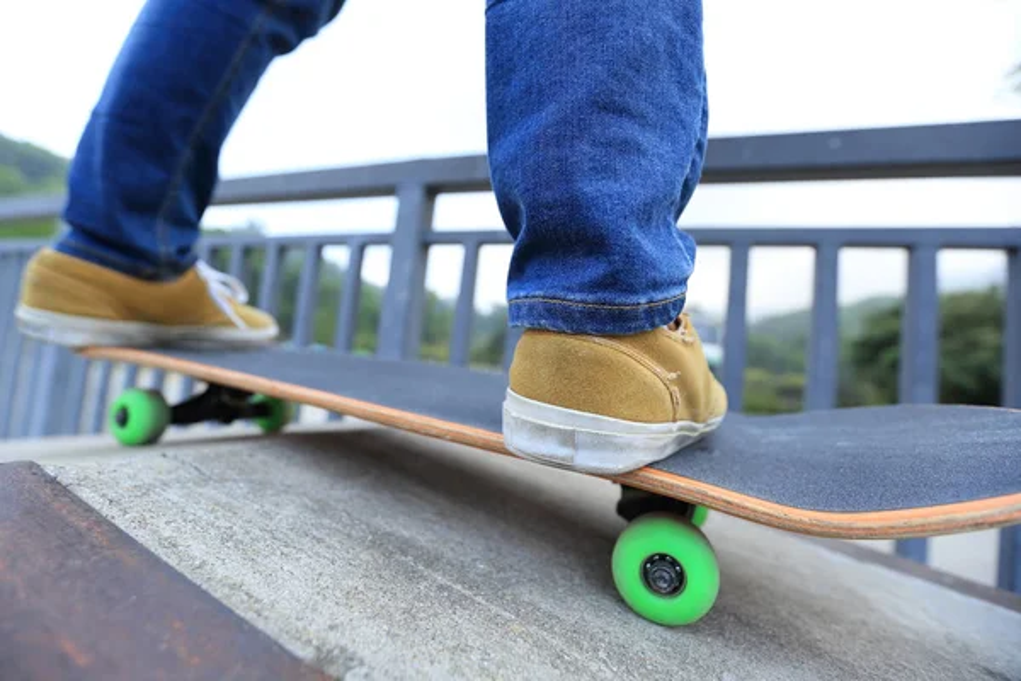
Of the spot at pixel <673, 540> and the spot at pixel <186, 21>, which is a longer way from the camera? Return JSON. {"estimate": "spot at pixel <186, 21>"}
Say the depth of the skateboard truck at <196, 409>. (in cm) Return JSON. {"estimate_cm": 65.5}
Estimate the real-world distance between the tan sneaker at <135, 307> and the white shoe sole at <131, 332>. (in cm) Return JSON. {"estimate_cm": 2.9}
